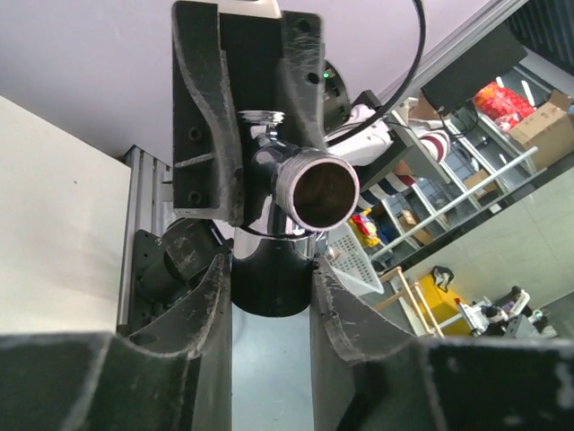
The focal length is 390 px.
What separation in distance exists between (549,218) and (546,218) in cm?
2.5

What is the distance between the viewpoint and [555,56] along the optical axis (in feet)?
12.999

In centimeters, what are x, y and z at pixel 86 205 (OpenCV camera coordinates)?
(-28.9, -1.5, 54.6)

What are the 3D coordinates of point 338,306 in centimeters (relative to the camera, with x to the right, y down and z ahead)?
(1.2, 2.2, 9.3)

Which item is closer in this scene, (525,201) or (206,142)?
(206,142)

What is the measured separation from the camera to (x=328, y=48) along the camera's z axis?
2.212 ft

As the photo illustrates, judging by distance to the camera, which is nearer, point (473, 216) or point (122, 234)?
point (122, 234)

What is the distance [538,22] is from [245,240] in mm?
4963

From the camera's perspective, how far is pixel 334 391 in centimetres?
7.9

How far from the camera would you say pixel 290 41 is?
173mm

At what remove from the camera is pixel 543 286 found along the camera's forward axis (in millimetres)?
4208

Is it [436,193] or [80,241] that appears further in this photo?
[436,193]

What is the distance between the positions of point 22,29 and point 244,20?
544 mm

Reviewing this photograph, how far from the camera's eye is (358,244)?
44.06 inches

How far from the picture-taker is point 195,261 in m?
0.456

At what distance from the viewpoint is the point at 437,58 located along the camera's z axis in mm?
701

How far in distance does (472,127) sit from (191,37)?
14.500ft

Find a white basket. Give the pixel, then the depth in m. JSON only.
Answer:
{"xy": [354, 260], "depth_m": 1.099}
